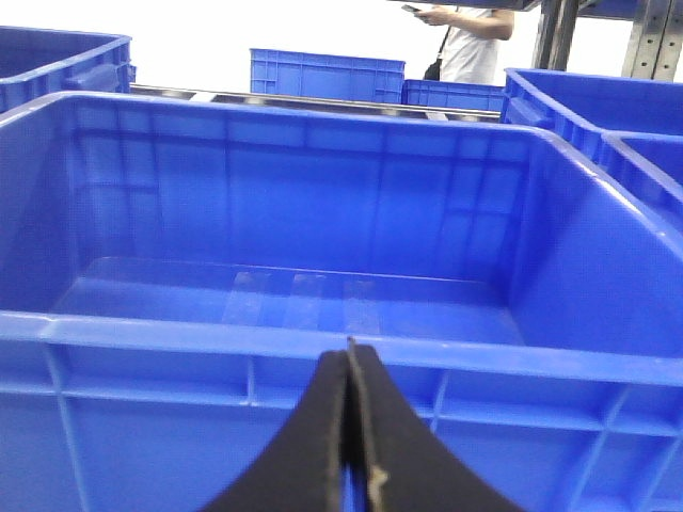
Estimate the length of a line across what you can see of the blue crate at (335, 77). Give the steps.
Physical size: about 32.8 cm
Opposite edges: (250, 70), (401, 82)
Size in pixels = sqrt((401 - 250)^2 + (82 - 70)^2) = 151 px
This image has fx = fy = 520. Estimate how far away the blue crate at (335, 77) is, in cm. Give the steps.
Distance = focal length * physical size / size in pixels = 520 * 32.8 / 151 = 113.0 cm
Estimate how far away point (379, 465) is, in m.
0.072
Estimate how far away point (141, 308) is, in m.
0.428
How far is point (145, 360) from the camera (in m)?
0.183
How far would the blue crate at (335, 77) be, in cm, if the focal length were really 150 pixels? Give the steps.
Distance = focal length * physical size / size in pixels = 150 * 32.8 / 151 = 32.6 cm
